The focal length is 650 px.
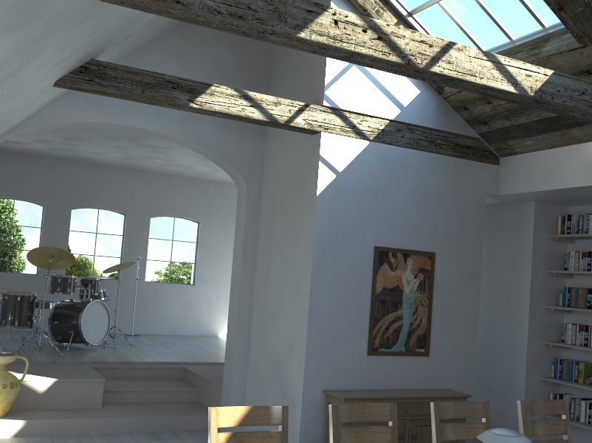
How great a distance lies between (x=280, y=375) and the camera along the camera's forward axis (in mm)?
6303

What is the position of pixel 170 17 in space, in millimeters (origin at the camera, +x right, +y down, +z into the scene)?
(-687, -1121, 3610)

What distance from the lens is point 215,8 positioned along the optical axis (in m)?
3.55

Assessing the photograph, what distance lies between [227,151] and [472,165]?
259 centimetres

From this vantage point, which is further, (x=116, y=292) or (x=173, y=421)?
(x=116, y=292)

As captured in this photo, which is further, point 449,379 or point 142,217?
point 142,217

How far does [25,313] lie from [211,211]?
14.6 ft

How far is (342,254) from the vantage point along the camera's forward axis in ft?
20.2

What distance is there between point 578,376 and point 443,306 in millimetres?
1733

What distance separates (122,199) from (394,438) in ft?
28.5

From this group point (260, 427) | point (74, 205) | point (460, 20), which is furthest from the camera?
point (74, 205)

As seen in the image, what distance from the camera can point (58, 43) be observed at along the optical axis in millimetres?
3797

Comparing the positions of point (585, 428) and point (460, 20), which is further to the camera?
point (585, 428)

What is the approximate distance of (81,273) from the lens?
1132 centimetres

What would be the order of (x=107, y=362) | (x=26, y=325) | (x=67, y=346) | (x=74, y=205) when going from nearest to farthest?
(x=107, y=362) → (x=26, y=325) → (x=67, y=346) → (x=74, y=205)

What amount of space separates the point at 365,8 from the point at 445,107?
1.33m

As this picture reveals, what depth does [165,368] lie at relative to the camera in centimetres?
826

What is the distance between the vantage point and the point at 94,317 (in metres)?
9.06

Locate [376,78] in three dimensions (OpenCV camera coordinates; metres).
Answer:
(0.78, -1.39, 6.40)

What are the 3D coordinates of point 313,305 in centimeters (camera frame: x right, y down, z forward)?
(16, 77, 598)

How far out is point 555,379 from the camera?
279 inches

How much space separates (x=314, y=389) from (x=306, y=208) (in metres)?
1.68

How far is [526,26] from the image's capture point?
18.9 ft
